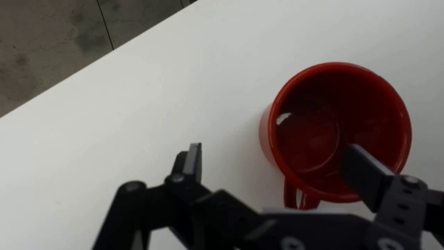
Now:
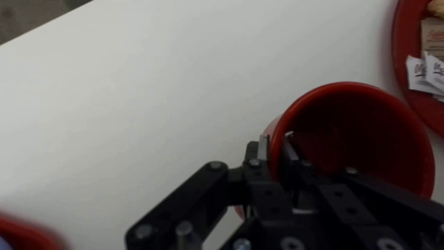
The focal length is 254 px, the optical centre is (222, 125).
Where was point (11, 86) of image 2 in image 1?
[27, 156]
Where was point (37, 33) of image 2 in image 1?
[56, 91]
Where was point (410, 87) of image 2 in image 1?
out of view
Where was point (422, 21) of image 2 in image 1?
out of view
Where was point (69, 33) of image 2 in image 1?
[93, 87]
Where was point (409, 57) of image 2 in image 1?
out of view
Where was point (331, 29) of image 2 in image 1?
[406, 52]
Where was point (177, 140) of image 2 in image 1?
hidden
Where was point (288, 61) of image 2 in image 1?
hidden
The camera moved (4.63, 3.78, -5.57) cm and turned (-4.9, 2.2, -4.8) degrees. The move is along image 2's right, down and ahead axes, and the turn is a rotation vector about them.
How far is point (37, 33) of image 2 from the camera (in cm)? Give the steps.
Match in image 1: (56, 91)
Lens distortion: small
With the camera's turn undone = (56, 91) rotated by (4.9, -2.2, 4.8) degrees = (43, 52)
Shift in y = 52 − 33 = 19 px
Pixels from centre = 52 − 125 = -73 px
Depth = (focal length × move down − pixels from centre × move ahead) / shift = (254 × 3.78 − (-73) × (-5.57)) / 19 = (960.12 − 406.61) / 19 = 553.51 / 19 = 29.1 cm
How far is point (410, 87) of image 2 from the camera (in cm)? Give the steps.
Match in image 1: out of view, so can't triangulate
Depth ≈ 28.6 cm
